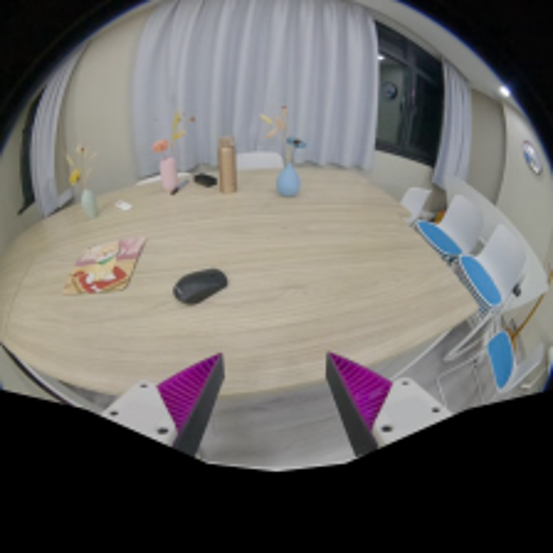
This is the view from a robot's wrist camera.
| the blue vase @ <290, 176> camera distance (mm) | 688 |
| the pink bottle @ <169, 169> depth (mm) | 699 |
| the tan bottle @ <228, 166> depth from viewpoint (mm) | 684 |
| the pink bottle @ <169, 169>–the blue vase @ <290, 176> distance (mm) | 478 |
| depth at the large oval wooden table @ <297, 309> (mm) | 392 |
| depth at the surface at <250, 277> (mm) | 444 |
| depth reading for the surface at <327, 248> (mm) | 540 |
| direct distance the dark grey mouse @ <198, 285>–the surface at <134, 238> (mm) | 328 |
